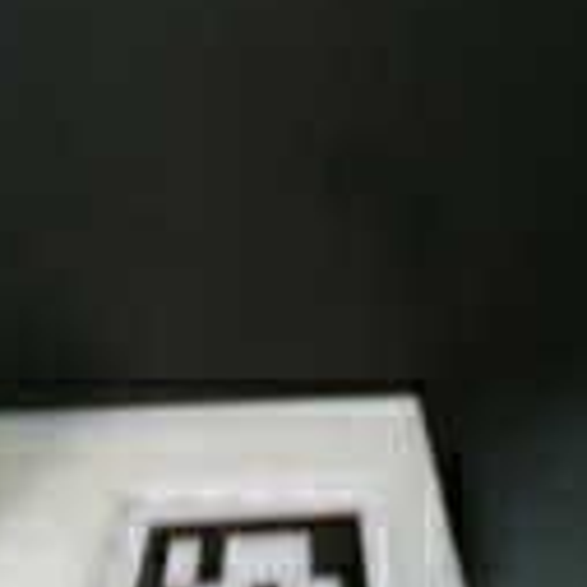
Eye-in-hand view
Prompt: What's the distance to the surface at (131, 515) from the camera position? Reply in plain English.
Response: Estimated at 0.071 metres.

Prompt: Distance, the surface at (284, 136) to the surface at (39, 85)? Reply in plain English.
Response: It comes to 0.026 metres.

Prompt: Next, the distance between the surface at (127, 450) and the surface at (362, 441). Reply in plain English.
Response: I'd say 0.025 metres.

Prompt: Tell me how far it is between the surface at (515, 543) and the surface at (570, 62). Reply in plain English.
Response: That's roughly 0.032 metres.

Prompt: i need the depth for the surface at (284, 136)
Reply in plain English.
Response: Around 0.080 metres.

